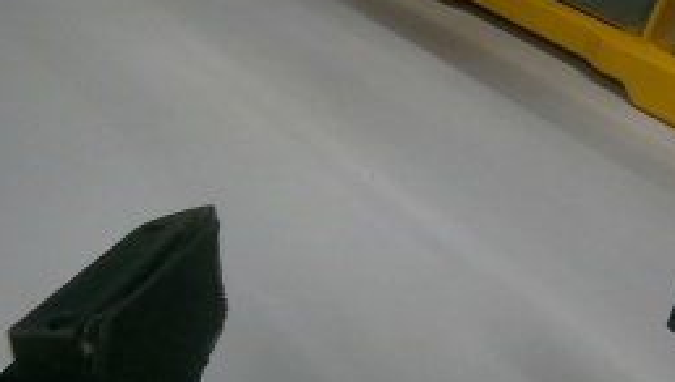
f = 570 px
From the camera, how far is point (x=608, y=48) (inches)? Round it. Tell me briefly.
Looks like 10 inches.

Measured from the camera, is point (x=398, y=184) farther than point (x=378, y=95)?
No.

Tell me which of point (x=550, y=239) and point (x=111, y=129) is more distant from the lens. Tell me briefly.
Point (x=111, y=129), it's more distant.

